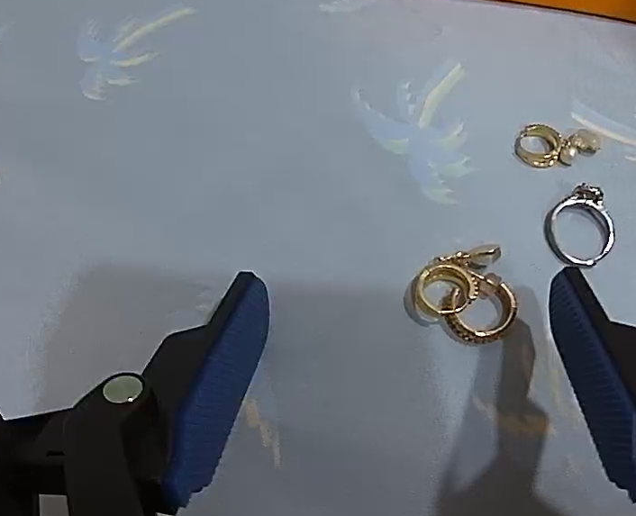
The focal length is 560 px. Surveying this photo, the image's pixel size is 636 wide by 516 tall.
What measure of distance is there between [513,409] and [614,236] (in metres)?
0.061

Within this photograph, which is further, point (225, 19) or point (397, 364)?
point (225, 19)

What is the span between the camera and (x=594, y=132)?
0.529 feet

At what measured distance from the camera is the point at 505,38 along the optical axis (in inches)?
7.15

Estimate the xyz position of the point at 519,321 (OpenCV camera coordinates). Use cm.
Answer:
(5.0, 1.7, 13.3)

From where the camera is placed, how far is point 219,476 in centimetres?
11.6

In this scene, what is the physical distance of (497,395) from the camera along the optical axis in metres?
0.124

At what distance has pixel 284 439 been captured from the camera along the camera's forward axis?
0.394ft

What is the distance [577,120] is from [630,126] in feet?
0.067

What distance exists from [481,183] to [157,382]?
105 mm

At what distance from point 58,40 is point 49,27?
0.010 m

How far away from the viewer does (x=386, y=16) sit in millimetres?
185

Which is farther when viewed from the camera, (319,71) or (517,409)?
(319,71)

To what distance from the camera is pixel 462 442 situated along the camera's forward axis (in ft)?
0.390

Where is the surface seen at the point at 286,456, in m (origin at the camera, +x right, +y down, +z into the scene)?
(-0.008, 0.044, 0.118)

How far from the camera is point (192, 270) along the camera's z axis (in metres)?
0.138

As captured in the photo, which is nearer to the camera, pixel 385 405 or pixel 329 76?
pixel 385 405

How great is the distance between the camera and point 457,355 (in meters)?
0.129

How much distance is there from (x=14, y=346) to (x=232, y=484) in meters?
0.064

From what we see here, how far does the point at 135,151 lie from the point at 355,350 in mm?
84

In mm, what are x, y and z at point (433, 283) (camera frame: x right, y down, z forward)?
(29, 7, 137)
